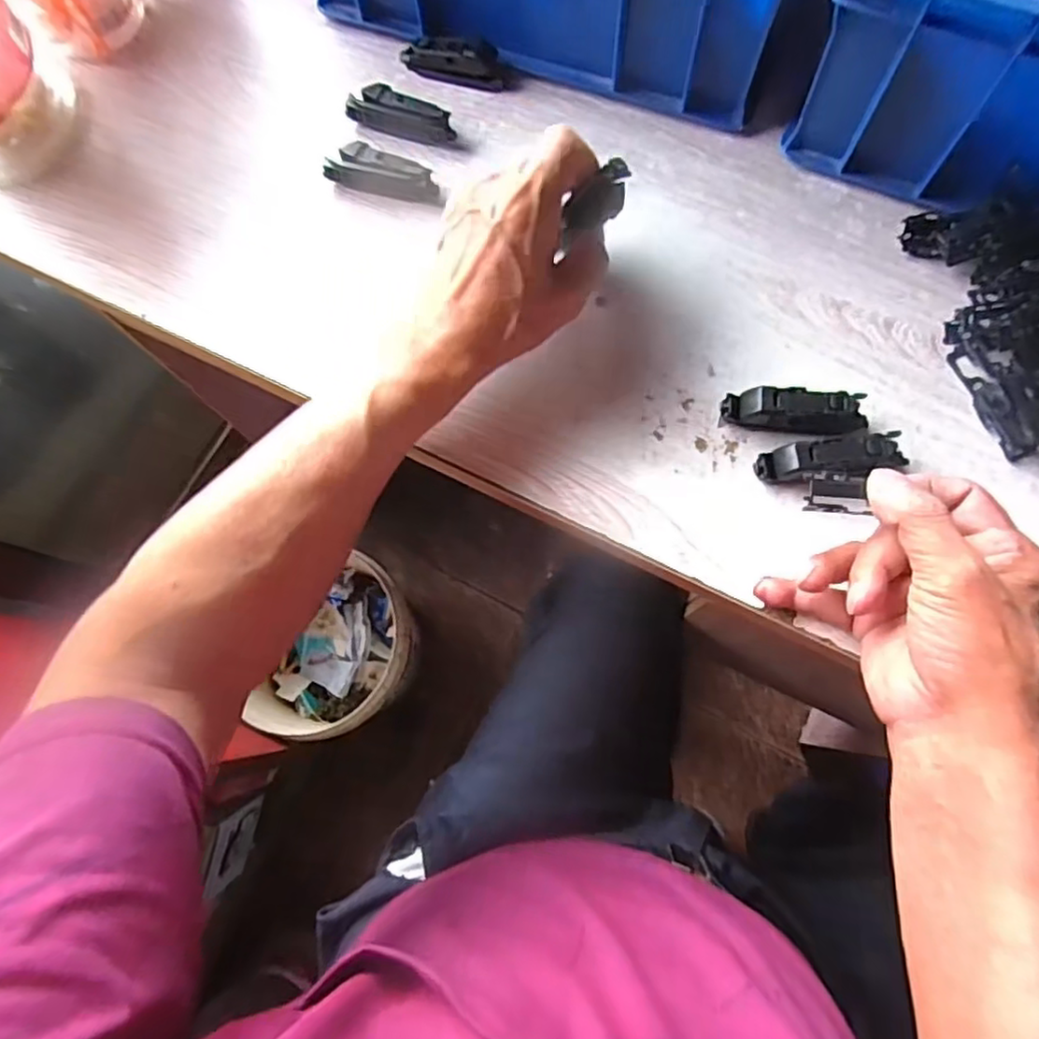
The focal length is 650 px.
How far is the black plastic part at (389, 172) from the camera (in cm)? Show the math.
Endpoints: (324, 162), (440, 191)
Physical span ≈ 7.9 cm
Apparent span = √((440 - 324)² + (191 - 162)²) = 120 px
Depth = focal length · physical span / apparent span = 650 · 7.9 / 120 = 42.8 cm
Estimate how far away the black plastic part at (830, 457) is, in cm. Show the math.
Endpoints: (754, 471), (900, 449)
Physical span ≈ 8.2 cm
Apparent span = √((900 - 754)² + (471 - 449)²) = 148 px
Depth = focal length · physical span / apparent span = 650 · 8.2 / 148 = 36.0 cm
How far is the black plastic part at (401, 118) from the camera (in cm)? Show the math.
Endpoints: (348, 96), (457, 134)
Physical span ≈ 7.8 cm
Apparent span = √((457 - 348)² + (134 - 96)²) = 115 px
Depth = focal length · physical span / apparent span = 650 · 7.8 / 115 = 44.1 cm
